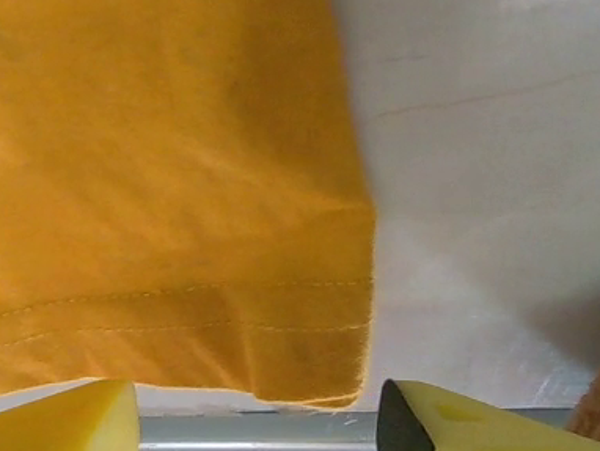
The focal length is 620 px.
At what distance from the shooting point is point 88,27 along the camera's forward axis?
0.089 m

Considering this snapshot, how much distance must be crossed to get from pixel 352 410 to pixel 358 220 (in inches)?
2.59

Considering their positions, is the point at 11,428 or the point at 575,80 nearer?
the point at 11,428

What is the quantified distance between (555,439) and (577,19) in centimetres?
5.6

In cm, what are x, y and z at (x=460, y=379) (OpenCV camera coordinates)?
(3.7, 3.5, 14.7)

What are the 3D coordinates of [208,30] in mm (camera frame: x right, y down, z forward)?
(-14, -29, 89)

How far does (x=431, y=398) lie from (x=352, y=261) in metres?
0.037

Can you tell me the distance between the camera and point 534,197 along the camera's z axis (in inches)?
4.31

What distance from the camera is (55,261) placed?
12.0cm

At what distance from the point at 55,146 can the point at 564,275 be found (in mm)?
97

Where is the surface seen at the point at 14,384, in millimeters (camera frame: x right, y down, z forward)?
(-65, 36, 137)

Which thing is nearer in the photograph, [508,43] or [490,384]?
[508,43]

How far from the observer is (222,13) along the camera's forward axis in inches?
3.45

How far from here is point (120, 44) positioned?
9.1 centimetres

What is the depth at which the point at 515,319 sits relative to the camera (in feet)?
0.432

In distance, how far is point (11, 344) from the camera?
131 mm

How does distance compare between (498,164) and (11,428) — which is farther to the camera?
(498,164)

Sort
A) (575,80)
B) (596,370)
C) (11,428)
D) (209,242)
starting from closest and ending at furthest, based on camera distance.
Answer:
(11,428), (575,80), (209,242), (596,370)

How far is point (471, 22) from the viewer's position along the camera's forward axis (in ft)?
0.291

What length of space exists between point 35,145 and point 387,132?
60 millimetres

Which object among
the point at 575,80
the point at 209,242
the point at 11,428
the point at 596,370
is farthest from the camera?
the point at 596,370

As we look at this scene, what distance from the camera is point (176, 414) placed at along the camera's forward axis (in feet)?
0.541

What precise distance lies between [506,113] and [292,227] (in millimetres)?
41
